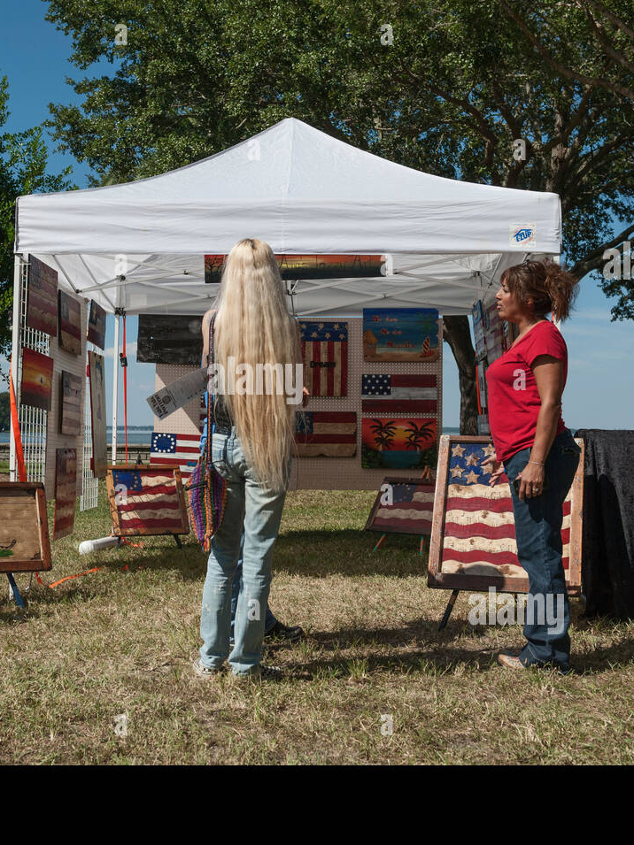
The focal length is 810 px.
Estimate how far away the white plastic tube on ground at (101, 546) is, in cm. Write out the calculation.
Edge pixels: (78, 549), (120, 539)
Physical span ≈ 41.6 cm
Span in the image = √((120 - 78)² + (549 - 539)²) = 43 px
Depth = focal length × physical span / span in the image = 810 × 41.6 / 43 = 783.6 cm
